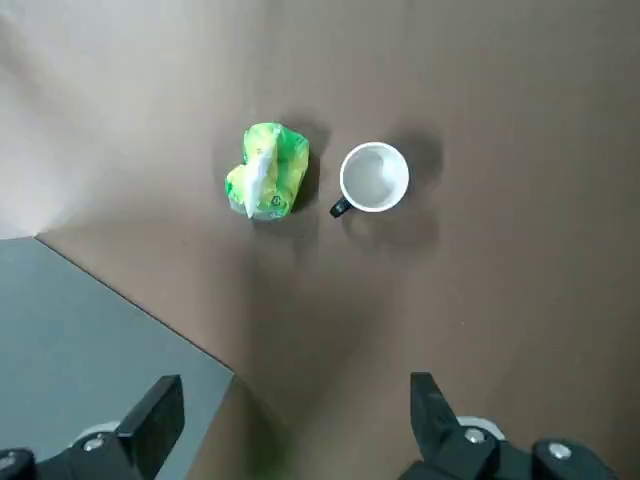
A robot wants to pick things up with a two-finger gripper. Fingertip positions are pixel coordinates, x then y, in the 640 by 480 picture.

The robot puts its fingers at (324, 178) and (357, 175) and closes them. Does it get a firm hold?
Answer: Yes

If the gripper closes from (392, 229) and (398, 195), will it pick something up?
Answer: No

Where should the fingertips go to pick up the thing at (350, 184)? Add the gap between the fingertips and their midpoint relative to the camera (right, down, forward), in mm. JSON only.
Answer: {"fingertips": [[325, 179], [363, 179]], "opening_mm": 56, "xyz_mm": [34, -90, 560]}

